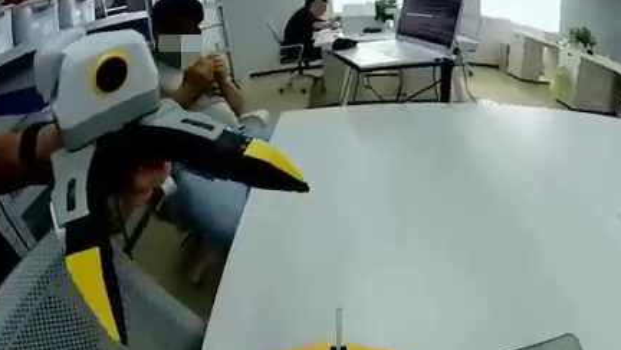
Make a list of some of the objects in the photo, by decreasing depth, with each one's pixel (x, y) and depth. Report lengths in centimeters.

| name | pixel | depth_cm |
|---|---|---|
| office chair | [288, 54] | 339.7 |
| white desk | [532, 58] | 326.9 |

